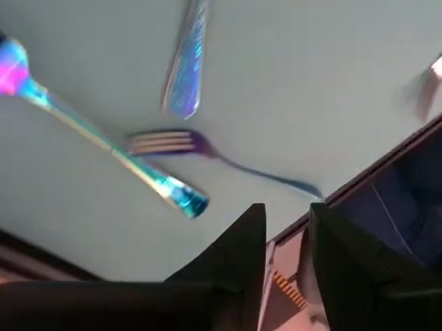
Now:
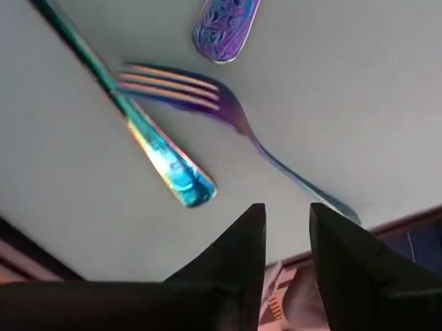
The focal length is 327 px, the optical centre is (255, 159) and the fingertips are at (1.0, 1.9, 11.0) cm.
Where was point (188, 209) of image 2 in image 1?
[192, 219]
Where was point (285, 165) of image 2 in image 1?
[252, 169]
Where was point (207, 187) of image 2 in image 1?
[202, 199]
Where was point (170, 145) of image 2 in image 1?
[169, 178]
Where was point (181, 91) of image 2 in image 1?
[168, 143]
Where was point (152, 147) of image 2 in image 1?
[157, 184]
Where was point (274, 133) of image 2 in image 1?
[239, 150]
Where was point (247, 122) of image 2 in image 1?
[216, 149]
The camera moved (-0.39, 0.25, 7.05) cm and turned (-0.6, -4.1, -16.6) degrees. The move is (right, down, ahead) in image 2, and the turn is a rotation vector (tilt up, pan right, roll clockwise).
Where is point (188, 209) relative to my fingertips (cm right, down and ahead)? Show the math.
Match in image 1: (192, 219)
Lens distortion: small, but there's too little parallax to triangulate reliably
Depth ≈ 19.3 cm
Right of the camera = (x − centre x) × depth ÷ focal length = (188 − 255) × 19.3 ÷ 327 = -4.0 cm
Down from the camera = (y − centre y) × depth ÷ focal length = (209 − 159) × 19.3 ÷ 327 = 3.0 cm
Offset = (right, down, depth) − fingertips = (-4.0, 3.0, 19.3) − (1.0, 1.9, 11.0) = (-5.0, 1.1, 8.3) cm
Between the fingers? no
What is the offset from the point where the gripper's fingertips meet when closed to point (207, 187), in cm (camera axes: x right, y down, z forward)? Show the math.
Match in image 1: (202, 199)
Lens distortion: small, but there's too little parallax to triangulate reliably
Depth ≈ 17.4 cm
Right of the camera = (x − centre x) × depth ÷ focal length = (207 − 255) × 17.4 ÷ 327 = -2.6 cm
Down from the camera = (y − centre y) × depth ÷ focal length = (187 − 159) × 17.4 ÷ 327 = 1.5 cm
Offset = (right, down, depth) − fingertips = (-2.6, 1.5, 17.4) − (1.0, 1.9, 11.0) = (-3.6, -0.4, 6.4) cm
Between the fingers? no
